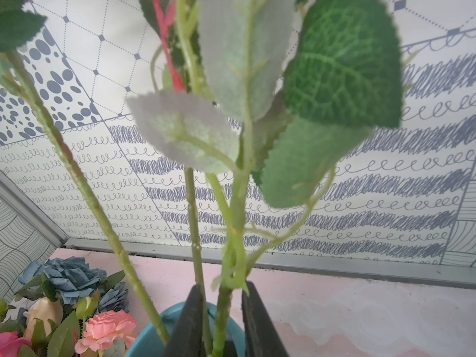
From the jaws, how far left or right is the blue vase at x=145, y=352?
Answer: Approximately 4.0 cm left.
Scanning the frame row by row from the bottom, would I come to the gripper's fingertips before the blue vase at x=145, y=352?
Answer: No.
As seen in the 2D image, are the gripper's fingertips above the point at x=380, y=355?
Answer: Yes.
